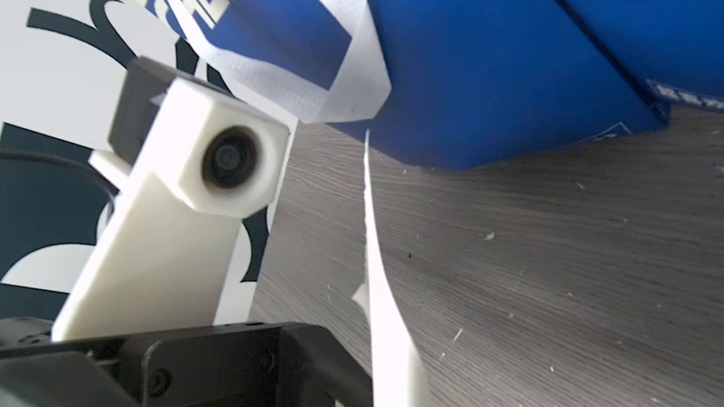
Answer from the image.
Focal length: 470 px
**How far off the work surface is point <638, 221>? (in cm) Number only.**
0.0

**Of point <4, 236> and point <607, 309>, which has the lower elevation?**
point <607, 309>

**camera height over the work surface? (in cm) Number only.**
18.3

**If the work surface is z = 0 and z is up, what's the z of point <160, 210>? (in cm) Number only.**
17.0

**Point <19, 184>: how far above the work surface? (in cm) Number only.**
26.4

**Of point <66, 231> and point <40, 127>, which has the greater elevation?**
point <40, 127>

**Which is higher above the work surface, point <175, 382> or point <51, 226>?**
point <51, 226>

